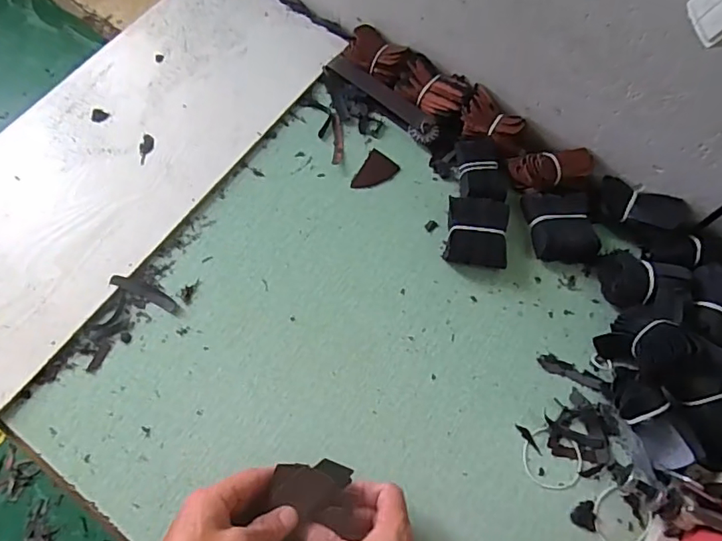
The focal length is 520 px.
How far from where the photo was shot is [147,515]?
43.6cm

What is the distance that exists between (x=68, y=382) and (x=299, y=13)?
1.585ft

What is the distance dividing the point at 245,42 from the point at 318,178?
20.3 cm

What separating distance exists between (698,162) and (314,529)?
0.458 metres

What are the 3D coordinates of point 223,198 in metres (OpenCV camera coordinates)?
(-0.144, -0.076, 0.545)

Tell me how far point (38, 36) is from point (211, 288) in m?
1.515

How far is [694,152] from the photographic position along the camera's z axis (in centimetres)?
46.6

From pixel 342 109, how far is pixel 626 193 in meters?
0.314

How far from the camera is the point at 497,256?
20.17 inches

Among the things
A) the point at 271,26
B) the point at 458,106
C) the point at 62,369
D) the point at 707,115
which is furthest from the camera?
the point at 271,26

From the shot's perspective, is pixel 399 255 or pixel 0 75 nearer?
pixel 399 255

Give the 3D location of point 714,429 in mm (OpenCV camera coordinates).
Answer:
(295, 133, 433)

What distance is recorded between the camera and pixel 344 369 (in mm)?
485

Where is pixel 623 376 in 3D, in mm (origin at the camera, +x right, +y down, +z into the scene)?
(249, 100, 491)

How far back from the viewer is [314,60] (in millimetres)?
610

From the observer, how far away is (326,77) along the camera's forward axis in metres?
0.600

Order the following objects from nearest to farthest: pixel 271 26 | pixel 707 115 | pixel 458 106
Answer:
pixel 707 115 → pixel 458 106 → pixel 271 26

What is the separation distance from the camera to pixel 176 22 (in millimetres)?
619

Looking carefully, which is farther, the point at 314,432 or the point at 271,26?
the point at 271,26

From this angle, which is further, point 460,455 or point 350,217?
point 350,217

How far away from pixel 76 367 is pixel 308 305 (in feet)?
0.716

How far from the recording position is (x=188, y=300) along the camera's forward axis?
19.88 inches

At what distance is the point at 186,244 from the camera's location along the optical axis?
1.720 ft
